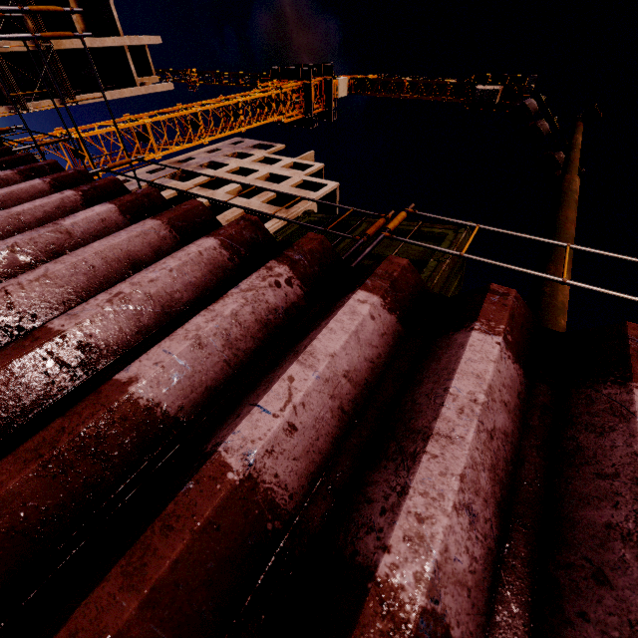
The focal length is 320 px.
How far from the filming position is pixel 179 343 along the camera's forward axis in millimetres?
1220

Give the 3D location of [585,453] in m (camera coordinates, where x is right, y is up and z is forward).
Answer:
(0.80, -0.40, 0.96)

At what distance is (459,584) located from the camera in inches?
28.5

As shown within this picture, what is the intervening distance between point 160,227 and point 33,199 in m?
1.45

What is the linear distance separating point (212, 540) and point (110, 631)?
0.74 ft

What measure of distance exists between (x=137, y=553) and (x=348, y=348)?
0.83m

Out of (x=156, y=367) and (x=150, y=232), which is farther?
(x=150, y=232)

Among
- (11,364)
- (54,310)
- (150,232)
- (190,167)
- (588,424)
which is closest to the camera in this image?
(588,424)

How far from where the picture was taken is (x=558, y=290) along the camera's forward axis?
10.2ft

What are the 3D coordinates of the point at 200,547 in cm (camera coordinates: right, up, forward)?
(-28, -54, 76)

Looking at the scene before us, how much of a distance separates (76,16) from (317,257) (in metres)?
47.3

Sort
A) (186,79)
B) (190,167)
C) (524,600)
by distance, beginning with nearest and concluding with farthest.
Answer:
(524,600) < (190,167) < (186,79)

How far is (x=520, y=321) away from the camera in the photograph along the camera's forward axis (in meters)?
1.35

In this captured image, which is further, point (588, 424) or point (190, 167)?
point (190, 167)

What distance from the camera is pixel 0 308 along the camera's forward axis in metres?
1.46

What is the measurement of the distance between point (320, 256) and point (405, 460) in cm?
115

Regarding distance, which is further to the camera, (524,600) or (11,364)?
(11,364)

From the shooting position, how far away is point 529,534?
86cm

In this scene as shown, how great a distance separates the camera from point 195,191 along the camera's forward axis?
27969 millimetres

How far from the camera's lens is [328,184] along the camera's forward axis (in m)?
28.5

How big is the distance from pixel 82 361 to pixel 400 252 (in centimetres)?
314

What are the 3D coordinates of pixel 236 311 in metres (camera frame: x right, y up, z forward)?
(-0.35, 0.03, 1.37)

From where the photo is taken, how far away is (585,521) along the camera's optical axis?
83 cm
